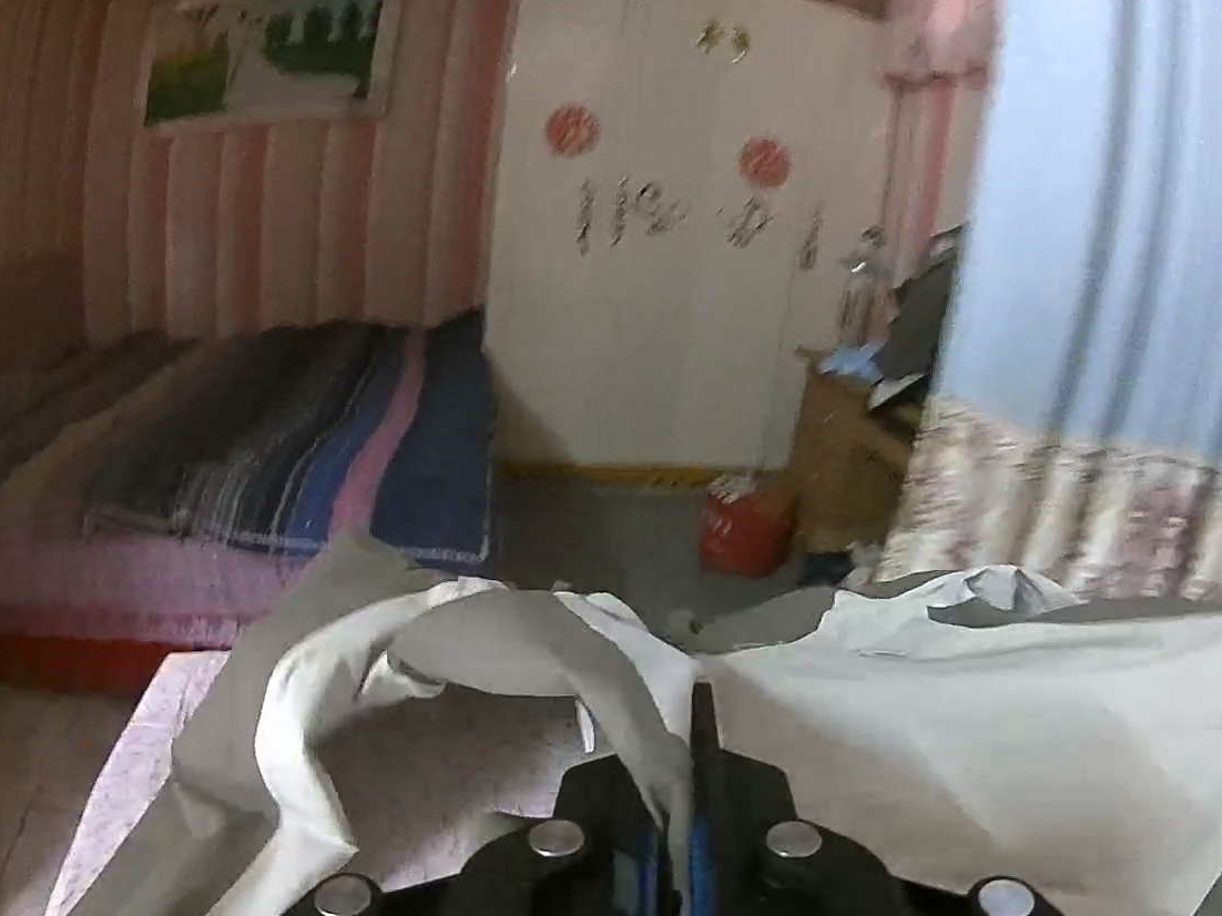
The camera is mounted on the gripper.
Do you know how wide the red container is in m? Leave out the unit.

0.32

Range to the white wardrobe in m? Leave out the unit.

2.55

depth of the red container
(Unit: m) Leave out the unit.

2.27

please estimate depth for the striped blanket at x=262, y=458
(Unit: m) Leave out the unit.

1.37

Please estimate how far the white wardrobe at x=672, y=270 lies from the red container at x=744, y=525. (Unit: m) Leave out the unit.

1.07

